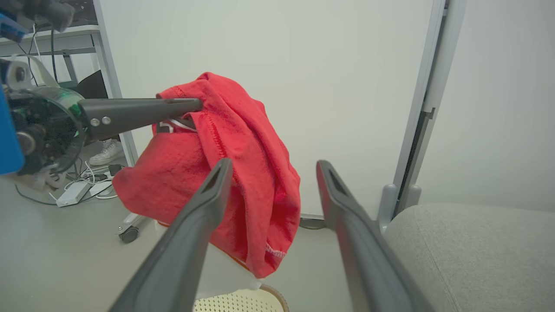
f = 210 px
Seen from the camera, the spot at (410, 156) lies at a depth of 67.1 centimetres.
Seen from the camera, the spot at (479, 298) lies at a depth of 25.4 centimetres.
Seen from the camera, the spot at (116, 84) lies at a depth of 72.6 centimetres.
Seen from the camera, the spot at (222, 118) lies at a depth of 16.7 centimetres.
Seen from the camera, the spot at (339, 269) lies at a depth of 68.7 centimetres.
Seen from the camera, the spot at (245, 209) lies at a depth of 15.6 centimetres.
